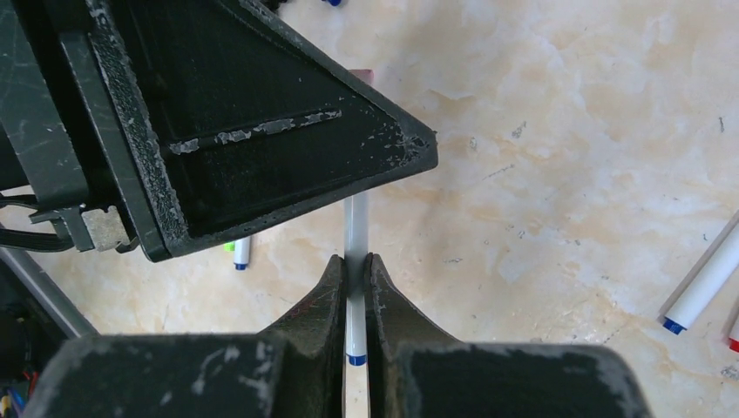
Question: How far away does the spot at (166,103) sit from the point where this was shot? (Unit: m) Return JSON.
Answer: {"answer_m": 0.090}

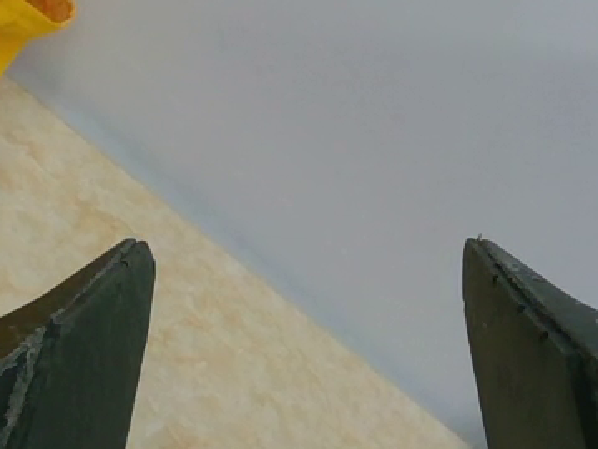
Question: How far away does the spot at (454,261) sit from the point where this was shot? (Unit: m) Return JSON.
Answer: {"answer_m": 0.824}

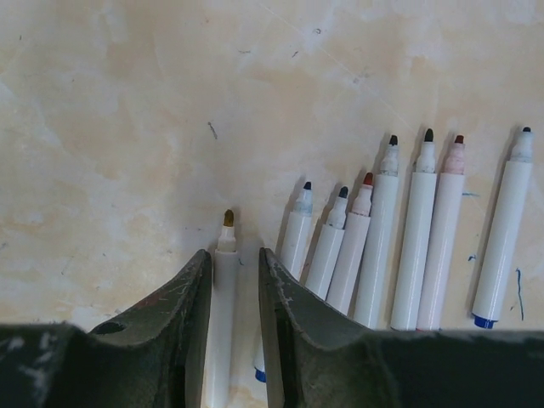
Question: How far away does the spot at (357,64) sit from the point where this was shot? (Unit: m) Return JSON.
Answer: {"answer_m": 0.148}

